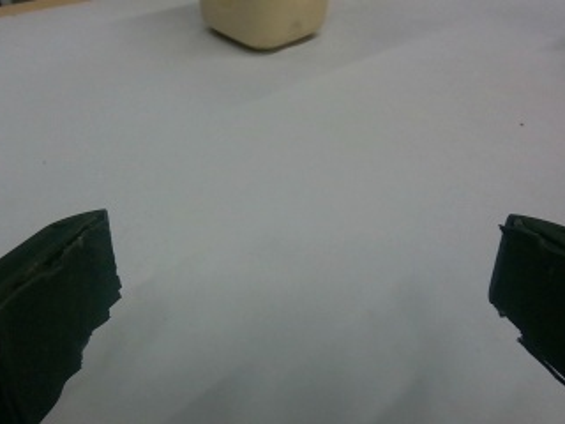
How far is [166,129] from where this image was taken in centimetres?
21.6

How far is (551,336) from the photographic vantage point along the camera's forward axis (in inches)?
2.98

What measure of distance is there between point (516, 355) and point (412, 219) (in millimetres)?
67

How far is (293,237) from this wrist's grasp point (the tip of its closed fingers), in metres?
0.05

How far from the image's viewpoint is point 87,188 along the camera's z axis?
0.18 m

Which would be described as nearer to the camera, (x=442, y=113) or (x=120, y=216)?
(x=120, y=216)

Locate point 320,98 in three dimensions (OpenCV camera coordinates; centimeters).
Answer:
(2.4, -7.4, 25.1)

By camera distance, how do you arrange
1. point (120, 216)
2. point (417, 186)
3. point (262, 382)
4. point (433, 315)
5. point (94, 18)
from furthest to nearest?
point (94, 18)
point (417, 186)
point (120, 216)
point (433, 315)
point (262, 382)

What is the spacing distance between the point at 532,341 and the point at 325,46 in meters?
0.28

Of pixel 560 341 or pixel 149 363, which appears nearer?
pixel 560 341

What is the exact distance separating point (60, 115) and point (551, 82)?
0.34 m

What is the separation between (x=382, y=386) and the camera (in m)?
0.13

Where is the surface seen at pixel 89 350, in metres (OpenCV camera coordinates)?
(-0.065, 0.047, 0.126)

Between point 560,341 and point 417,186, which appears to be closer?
point 560,341

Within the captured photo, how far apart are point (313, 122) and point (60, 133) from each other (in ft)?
0.47

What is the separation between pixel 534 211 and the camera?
19.0cm

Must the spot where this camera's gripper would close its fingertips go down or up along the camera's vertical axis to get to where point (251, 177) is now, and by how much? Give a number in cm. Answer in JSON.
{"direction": "up", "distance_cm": 2.5}

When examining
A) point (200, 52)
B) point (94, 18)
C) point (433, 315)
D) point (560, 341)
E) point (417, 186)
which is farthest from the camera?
point (94, 18)

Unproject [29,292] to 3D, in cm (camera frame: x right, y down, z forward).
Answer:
(-4.2, 1.3, 6.1)

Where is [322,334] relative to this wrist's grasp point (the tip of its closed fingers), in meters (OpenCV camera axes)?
(0.009, 0.036, 0.023)

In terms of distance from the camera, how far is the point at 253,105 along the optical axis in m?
0.24

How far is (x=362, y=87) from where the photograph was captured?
0.27 metres

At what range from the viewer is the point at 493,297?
0.296ft

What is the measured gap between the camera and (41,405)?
63 millimetres

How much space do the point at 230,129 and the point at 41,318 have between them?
6.67 inches

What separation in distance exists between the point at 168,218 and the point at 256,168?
0.05 metres

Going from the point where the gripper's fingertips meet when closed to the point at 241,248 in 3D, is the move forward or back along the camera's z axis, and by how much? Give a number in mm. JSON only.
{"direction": "forward", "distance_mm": 47}
